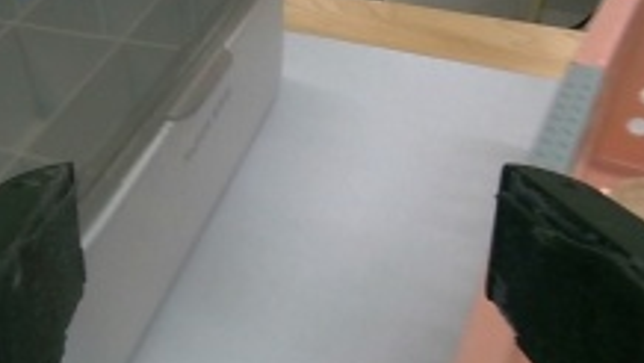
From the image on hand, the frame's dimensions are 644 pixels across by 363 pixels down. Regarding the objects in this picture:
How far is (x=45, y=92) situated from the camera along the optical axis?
0.261 metres

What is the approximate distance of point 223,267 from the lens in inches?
10.34

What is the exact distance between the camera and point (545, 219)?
90 millimetres

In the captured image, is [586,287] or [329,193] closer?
[586,287]

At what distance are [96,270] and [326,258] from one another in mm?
110

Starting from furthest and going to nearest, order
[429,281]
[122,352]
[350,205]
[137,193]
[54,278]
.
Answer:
[350,205]
[429,281]
[122,352]
[137,193]
[54,278]

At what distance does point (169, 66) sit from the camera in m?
0.227

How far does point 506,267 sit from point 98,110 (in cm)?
19.8

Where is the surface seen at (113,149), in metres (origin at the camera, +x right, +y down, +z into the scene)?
(-0.066, -0.010, 0.196)

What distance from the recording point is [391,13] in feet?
1.445

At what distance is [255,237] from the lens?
0.274 m

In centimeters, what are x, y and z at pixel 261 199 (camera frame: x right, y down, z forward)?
(-2.8, 0.8, 29.0)

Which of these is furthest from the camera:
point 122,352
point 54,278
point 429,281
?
point 429,281

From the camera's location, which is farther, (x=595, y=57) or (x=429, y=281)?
(x=429, y=281)

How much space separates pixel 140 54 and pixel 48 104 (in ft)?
0.150

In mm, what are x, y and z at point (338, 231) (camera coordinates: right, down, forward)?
(6, 21, 277)

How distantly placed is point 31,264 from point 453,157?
256 mm

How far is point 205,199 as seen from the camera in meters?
0.264

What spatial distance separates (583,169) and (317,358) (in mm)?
146

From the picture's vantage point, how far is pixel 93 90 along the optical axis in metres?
0.261

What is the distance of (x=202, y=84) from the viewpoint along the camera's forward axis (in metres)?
0.224

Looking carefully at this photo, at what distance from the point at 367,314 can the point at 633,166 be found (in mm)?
138

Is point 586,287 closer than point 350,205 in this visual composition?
Yes
